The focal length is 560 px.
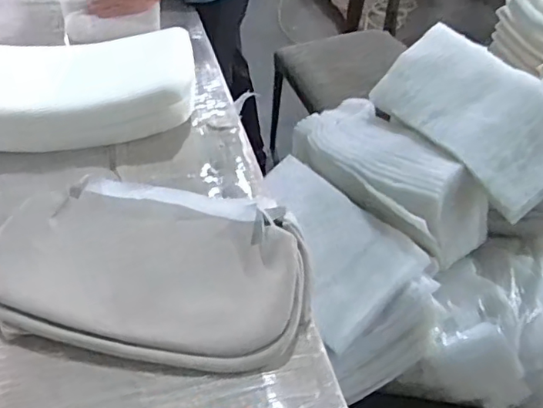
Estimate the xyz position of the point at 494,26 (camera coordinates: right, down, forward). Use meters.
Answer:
(0.928, -0.738, 2.284)

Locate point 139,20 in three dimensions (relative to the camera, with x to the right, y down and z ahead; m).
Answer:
(-0.307, -0.427, 1.304)

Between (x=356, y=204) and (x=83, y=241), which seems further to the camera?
(x=356, y=204)

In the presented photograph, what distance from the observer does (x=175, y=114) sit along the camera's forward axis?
100.2 centimetres

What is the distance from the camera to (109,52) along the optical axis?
40.62 inches

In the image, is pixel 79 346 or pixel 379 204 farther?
pixel 379 204

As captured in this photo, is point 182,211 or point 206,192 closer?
point 182,211

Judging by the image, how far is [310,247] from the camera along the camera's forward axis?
1.34 m

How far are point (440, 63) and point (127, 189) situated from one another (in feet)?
2.63

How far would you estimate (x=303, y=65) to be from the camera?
1672 mm

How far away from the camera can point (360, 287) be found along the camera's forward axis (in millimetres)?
1243

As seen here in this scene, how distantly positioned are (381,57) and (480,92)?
395mm

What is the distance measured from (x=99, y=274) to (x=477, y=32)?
6.907 ft

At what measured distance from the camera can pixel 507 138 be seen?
1.20m

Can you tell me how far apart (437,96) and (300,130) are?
1.340 ft

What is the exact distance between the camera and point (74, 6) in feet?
4.22

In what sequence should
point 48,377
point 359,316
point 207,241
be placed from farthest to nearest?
point 359,316 → point 207,241 → point 48,377

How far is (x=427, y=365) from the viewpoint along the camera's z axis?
50.67 inches

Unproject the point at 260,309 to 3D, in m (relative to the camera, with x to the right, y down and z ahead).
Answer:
(-0.015, 0.144, 0.756)

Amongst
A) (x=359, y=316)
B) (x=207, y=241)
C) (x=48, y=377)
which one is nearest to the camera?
(x=48, y=377)

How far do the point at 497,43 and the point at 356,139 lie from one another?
3.960ft

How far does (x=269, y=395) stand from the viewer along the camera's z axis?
2.350ft

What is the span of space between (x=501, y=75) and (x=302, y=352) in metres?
0.81
